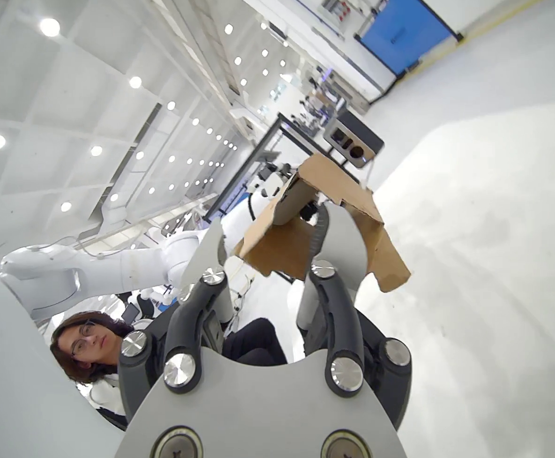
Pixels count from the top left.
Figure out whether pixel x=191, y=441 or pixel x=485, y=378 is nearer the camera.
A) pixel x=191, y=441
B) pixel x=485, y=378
A) pixel x=191, y=441
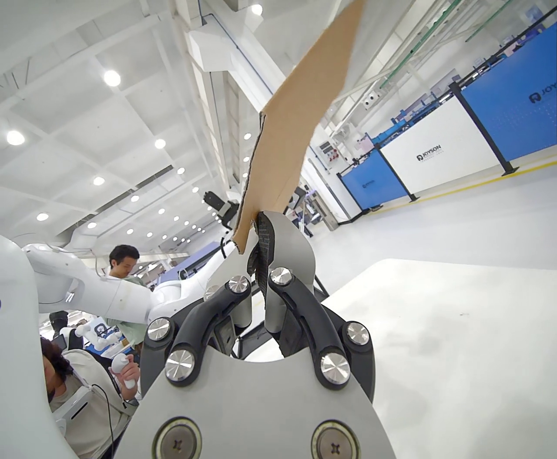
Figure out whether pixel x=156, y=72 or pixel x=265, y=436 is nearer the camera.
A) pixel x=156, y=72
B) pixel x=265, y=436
B) pixel x=265, y=436
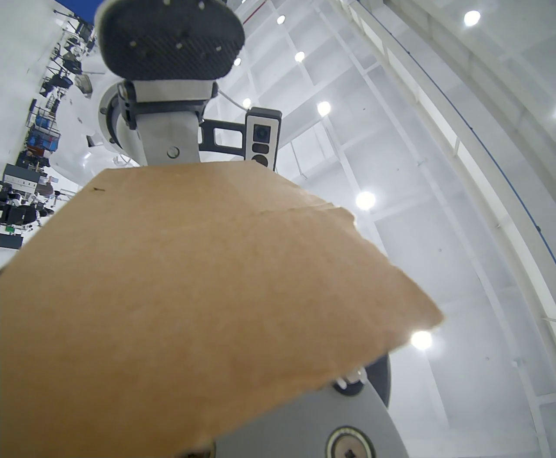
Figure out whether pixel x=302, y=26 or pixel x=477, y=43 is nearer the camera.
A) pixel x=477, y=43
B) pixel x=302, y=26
A) pixel x=477, y=43
